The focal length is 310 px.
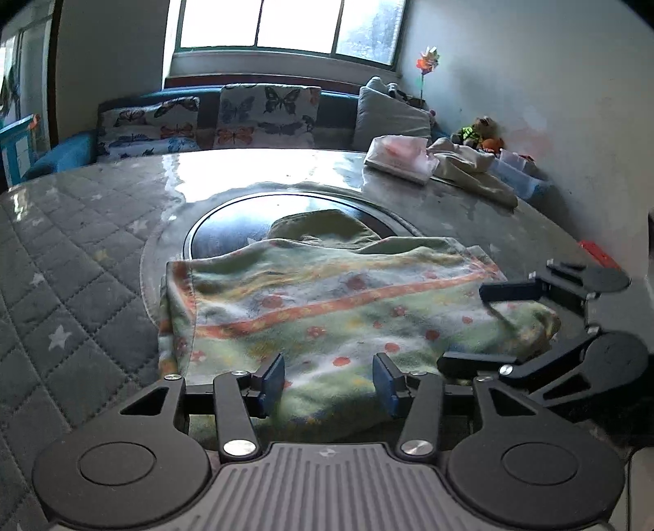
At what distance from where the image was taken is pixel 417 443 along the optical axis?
2.44 inches

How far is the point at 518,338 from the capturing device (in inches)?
8.21

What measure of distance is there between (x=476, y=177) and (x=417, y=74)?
2.338 meters

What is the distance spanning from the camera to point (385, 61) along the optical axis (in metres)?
2.337

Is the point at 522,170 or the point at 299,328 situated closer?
the point at 299,328

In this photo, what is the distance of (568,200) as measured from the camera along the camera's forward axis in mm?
1283

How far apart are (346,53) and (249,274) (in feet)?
9.548

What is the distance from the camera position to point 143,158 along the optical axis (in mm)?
451

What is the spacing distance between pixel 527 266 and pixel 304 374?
34.9cm

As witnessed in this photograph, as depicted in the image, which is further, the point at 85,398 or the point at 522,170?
the point at 522,170

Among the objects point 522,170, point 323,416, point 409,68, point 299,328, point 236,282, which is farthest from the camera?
point 409,68

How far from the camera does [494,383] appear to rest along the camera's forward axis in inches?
3.45

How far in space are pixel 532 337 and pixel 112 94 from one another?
2.149 metres

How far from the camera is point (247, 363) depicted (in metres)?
0.163

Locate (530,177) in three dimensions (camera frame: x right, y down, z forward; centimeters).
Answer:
(107.6, -58.8, 128.8)

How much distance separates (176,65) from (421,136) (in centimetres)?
193.3

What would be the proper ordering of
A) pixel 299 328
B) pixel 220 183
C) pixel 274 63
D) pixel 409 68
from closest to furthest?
pixel 299 328 → pixel 220 183 → pixel 274 63 → pixel 409 68

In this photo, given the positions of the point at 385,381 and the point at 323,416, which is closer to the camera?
the point at 385,381

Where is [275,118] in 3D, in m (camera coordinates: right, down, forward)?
(-0.311, -0.982, 1.554)

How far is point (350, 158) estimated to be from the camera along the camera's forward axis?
0.571m

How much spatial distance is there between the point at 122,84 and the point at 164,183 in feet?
5.542

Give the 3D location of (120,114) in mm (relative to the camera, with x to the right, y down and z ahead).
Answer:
(-1157, -958, 1182)

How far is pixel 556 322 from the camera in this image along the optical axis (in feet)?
0.727
